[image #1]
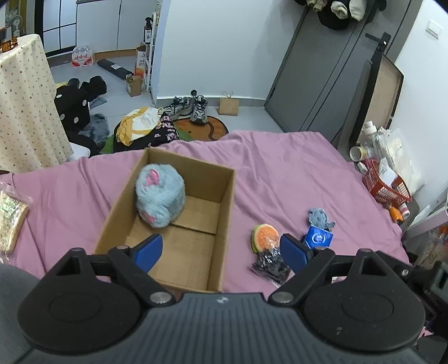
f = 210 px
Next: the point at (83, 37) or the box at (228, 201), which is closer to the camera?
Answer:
The box at (228, 201)
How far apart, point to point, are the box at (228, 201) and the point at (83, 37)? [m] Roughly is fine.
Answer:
2.4 m
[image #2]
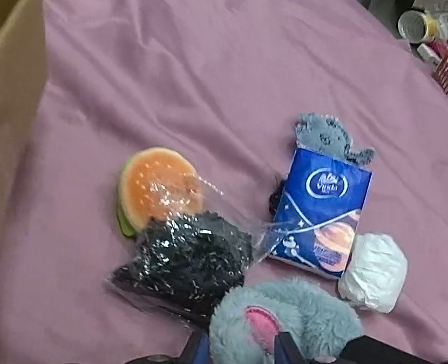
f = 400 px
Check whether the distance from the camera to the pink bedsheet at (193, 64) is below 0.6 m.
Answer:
Yes
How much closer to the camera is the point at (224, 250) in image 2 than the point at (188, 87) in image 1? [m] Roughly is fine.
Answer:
1.1 m
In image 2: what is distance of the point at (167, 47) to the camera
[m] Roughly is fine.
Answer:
0.3 m
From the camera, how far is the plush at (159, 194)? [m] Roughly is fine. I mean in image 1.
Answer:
0.3 m
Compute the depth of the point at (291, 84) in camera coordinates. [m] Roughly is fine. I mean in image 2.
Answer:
0.4 m
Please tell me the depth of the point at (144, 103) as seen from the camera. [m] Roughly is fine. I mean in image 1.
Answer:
1.3 m
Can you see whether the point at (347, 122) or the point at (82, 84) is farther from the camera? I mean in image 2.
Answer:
The point at (347, 122)
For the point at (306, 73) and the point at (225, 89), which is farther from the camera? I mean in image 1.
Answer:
The point at (225, 89)
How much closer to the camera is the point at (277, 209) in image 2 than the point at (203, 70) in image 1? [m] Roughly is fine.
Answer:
1.0 m
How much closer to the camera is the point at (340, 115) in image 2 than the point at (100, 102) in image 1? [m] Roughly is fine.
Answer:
0.8 m
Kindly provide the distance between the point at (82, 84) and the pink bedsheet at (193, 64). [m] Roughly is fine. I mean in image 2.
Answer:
0.1 m
